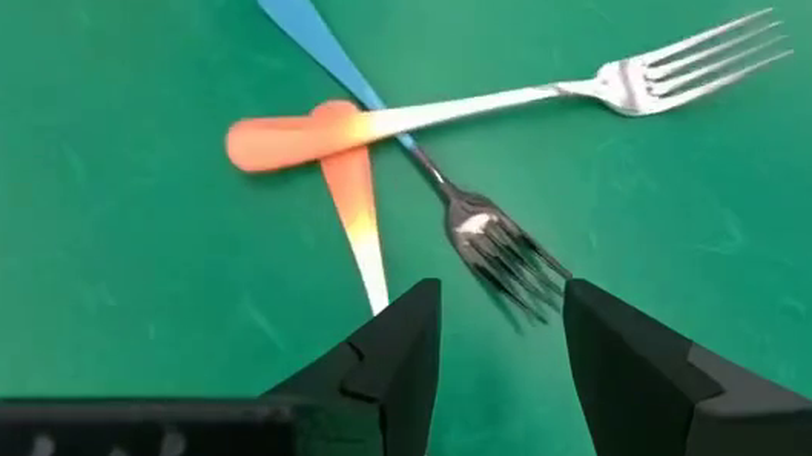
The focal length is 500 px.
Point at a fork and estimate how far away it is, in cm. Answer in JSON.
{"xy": [653, 82], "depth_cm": 20.1}
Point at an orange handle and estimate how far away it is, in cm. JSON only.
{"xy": [270, 143], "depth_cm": 18.1}
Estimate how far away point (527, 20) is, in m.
0.210
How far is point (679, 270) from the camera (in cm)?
18.1
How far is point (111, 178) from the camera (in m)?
0.183
